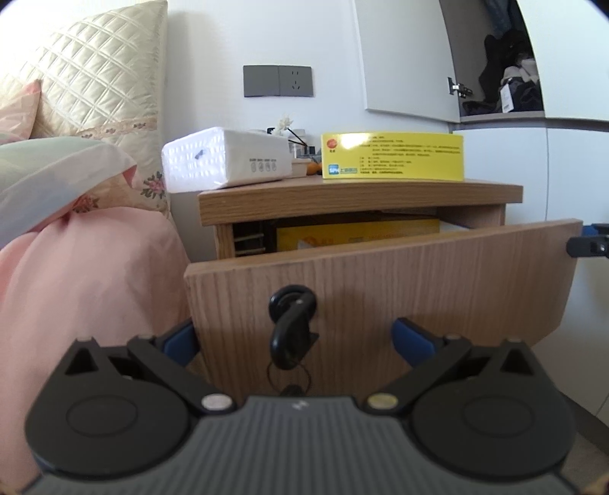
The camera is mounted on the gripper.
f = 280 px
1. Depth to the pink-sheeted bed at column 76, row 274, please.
150 mm
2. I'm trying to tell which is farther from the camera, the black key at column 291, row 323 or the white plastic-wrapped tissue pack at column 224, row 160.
the white plastic-wrapped tissue pack
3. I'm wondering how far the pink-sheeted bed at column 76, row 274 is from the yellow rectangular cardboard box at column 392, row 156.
308 mm
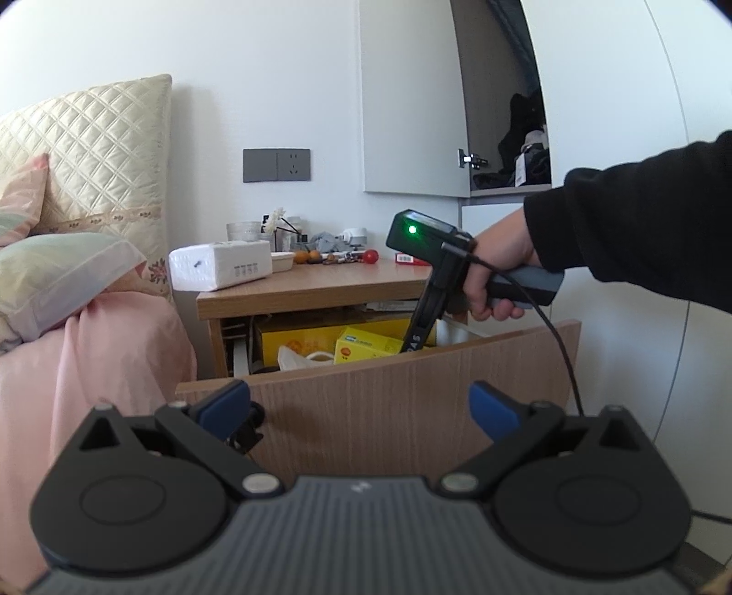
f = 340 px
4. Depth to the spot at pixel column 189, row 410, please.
95 mm
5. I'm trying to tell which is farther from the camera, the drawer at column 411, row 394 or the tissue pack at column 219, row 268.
the tissue pack
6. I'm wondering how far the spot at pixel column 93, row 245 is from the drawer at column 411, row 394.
451 mm
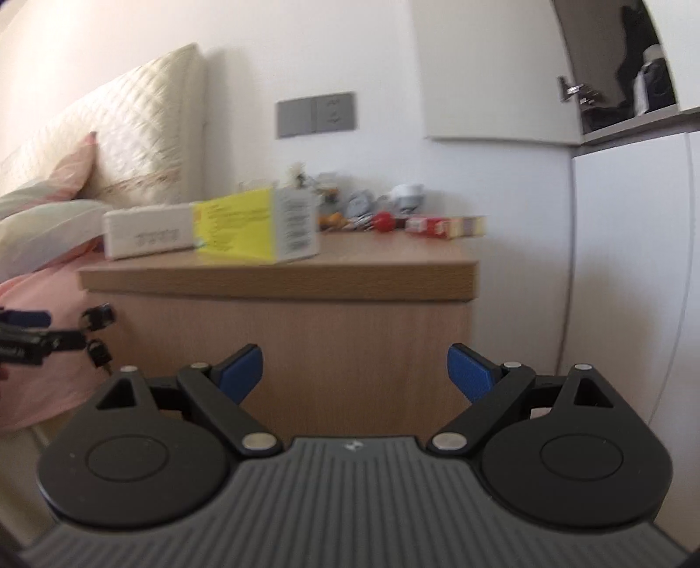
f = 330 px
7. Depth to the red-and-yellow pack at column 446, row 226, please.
317 mm
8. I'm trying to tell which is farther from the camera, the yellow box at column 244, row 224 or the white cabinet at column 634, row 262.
the white cabinet
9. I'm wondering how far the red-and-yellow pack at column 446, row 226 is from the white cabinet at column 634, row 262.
349 mm
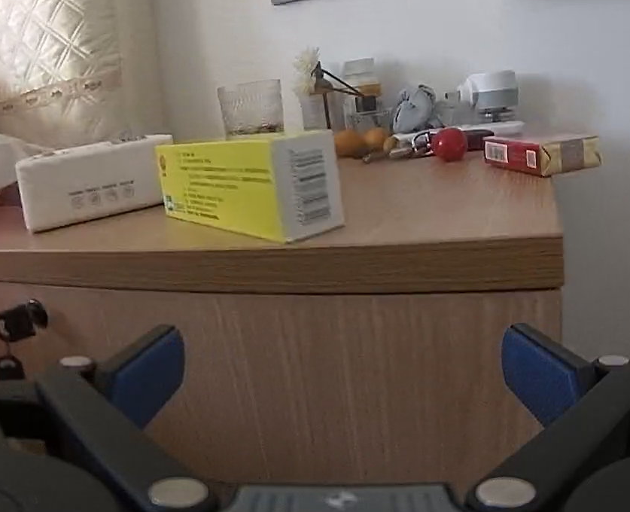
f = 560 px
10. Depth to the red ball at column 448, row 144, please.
456 mm
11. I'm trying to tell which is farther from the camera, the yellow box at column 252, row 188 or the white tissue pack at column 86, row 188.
the white tissue pack
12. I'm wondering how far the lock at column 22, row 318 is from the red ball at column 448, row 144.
363 mm
